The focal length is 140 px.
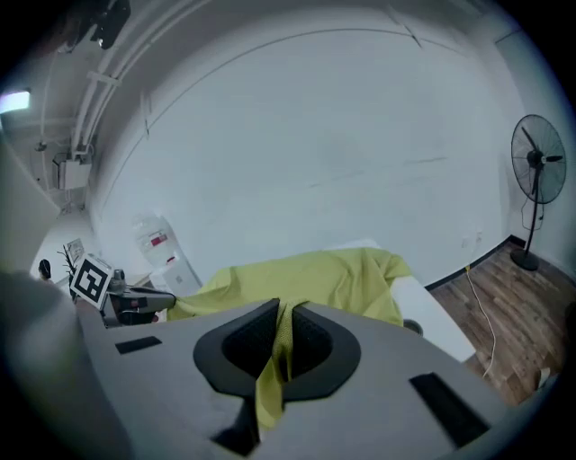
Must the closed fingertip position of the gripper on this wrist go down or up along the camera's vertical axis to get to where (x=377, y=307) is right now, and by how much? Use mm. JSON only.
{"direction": "down", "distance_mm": 137}

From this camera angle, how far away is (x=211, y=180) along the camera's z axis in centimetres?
82.1

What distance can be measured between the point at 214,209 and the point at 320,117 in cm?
88.7

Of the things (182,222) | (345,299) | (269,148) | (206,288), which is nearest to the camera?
(345,299)

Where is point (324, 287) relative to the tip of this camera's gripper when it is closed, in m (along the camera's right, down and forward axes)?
(0.122, 0.129, 0.296)

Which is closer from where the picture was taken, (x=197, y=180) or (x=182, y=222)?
(x=197, y=180)

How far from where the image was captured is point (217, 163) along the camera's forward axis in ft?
2.560

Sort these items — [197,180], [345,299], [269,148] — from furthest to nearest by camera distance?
[197,180], [269,148], [345,299]

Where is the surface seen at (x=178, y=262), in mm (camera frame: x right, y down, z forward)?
(-991, 302, 1022)

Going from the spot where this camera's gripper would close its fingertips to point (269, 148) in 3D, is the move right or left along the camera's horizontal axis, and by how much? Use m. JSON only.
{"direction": "left", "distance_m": 0.099}

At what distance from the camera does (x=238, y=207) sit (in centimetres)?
85.0

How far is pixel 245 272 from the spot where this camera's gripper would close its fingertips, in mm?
615

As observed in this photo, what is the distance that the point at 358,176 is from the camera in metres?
0.678

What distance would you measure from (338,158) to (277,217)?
0.491 metres

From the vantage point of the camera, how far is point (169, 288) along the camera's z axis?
0.889 metres

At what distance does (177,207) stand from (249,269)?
0.853 meters

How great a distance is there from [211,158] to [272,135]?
1.431ft

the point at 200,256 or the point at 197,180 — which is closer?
the point at 197,180

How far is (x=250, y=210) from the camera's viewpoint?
841mm

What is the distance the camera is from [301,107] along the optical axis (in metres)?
0.610

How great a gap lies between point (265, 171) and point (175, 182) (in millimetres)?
770

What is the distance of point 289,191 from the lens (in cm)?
76.9

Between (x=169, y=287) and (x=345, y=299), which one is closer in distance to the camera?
(x=345, y=299)

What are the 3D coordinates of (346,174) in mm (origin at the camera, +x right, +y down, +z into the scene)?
(325, -303, 688)

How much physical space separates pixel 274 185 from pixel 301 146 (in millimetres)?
264

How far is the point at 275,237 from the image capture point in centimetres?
86.4

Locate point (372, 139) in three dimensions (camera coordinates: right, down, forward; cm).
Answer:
(46.5, -49.9, 60.3)
